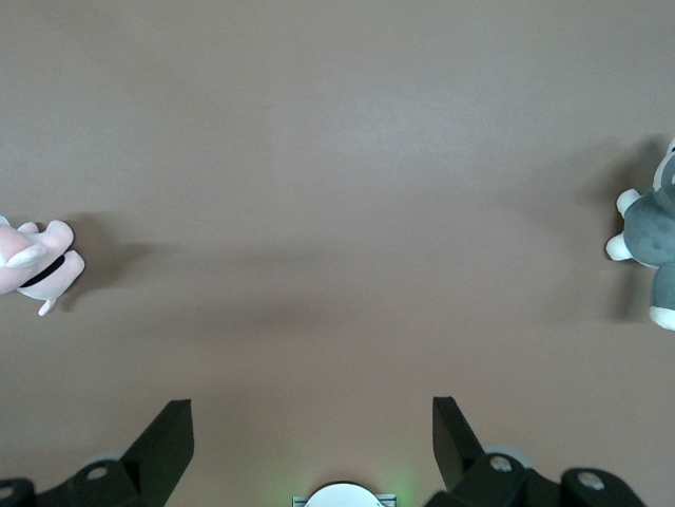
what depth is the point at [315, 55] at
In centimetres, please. It's roughly 59.8 centimetres from the lens.
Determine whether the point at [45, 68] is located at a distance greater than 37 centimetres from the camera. yes
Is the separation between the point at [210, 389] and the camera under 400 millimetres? no
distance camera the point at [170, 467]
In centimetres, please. About 13.0 centimetres from the camera.
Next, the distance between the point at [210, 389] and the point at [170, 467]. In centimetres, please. Around 60.6 centimetres.
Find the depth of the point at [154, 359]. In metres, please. The depth is 0.681 metres.
